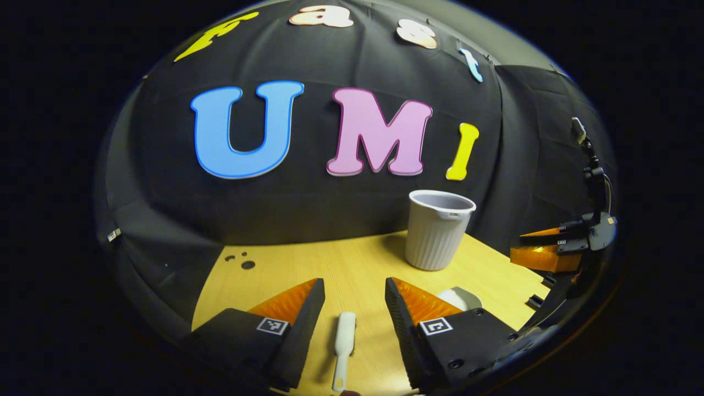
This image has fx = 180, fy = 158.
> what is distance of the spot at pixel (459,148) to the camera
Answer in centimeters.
roughly 62.6 cm
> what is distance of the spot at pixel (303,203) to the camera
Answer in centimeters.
roughly 54.8 cm
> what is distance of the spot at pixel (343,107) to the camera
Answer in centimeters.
roughly 44.6 cm
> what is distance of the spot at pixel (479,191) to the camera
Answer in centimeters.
roughly 78.7 cm
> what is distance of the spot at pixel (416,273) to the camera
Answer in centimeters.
roughly 49.9 cm
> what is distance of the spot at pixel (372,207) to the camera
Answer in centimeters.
roughly 62.8 cm
